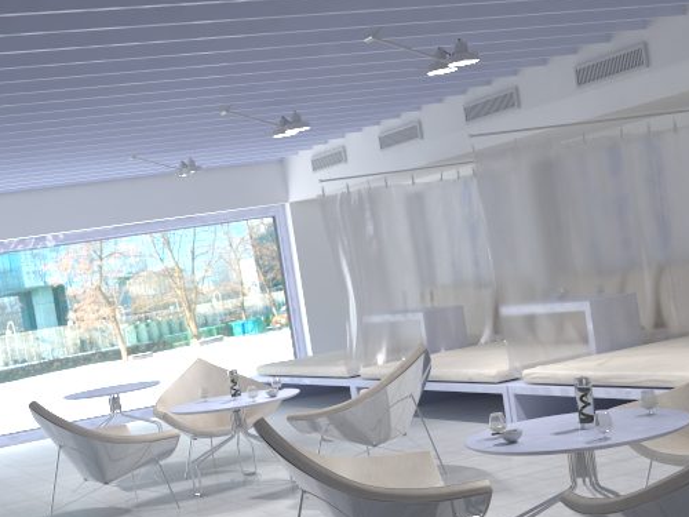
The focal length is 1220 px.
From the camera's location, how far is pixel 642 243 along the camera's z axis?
8.83 metres

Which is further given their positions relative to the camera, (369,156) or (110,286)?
(110,286)

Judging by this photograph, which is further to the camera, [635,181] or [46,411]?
[635,181]

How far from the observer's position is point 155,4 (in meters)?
5.13

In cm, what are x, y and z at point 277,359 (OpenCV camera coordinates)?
(-82, 123, 1489)

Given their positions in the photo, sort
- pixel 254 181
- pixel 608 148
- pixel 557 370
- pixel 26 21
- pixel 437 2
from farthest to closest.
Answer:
pixel 254 181 → pixel 608 148 → pixel 557 370 → pixel 437 2 → pixel 26 21

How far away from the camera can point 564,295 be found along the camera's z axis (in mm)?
8491

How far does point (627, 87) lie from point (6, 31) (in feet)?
15.1

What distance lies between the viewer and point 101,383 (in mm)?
13835

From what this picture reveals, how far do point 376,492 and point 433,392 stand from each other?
6.39 m

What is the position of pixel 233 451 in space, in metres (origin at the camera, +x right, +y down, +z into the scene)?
(-0.83, 1.45, 9.09)

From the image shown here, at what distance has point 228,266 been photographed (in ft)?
48.1

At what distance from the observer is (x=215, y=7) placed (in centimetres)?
564

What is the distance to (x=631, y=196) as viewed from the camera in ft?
29.0

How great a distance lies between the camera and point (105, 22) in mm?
5392

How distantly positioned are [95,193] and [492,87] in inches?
174

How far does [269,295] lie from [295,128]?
21.3ft

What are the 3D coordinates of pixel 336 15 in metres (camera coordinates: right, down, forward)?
(-0.04, -1.23, 6.33)

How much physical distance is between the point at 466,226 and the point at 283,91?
2869 mm

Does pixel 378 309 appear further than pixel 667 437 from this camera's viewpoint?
Yes

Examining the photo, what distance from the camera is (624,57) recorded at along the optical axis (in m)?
8.34

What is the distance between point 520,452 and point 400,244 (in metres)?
6.28

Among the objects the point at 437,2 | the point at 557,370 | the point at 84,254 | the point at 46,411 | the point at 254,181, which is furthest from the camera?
the point at 84,254
